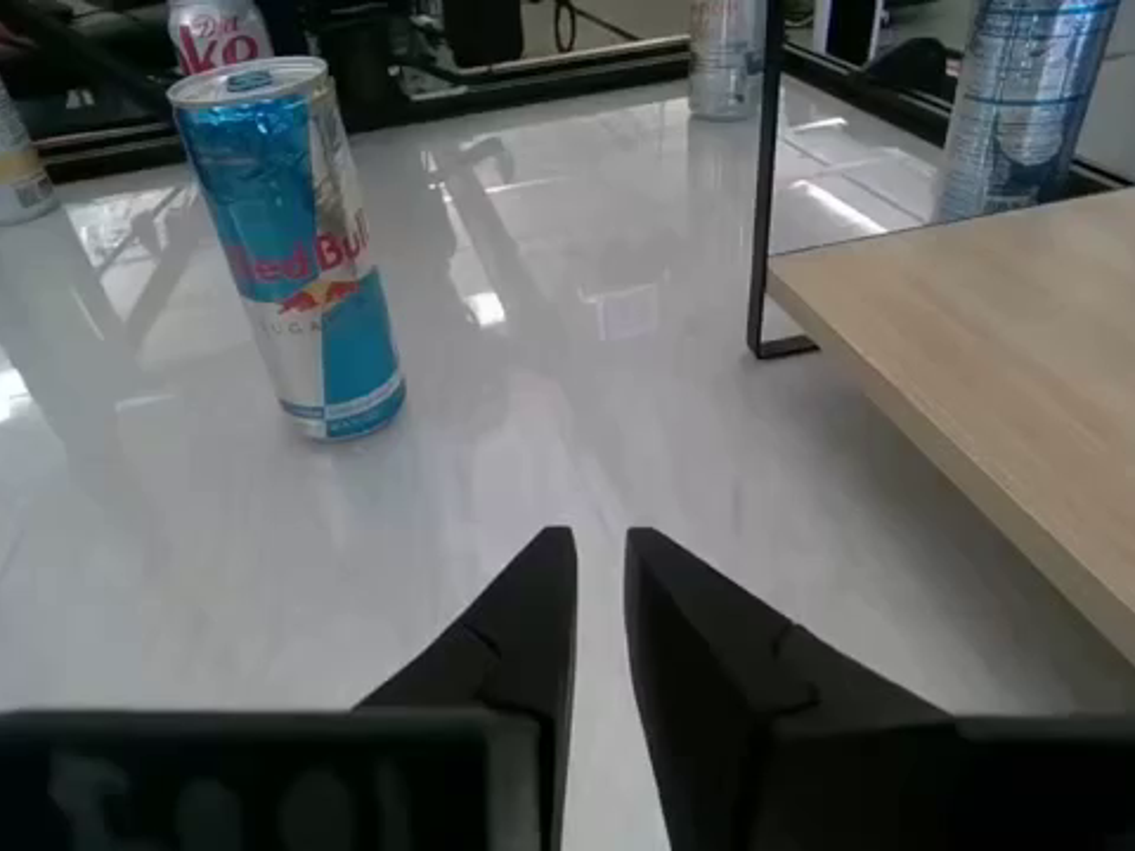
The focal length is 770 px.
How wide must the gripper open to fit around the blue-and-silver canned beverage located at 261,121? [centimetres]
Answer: 4.9 cm
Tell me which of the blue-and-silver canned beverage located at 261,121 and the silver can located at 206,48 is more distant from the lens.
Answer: the silver can
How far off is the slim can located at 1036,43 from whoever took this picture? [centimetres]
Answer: 32.0 cm
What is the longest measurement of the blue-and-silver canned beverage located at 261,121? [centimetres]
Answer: 13.8 cm
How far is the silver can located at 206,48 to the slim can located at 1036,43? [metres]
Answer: 0.511 m
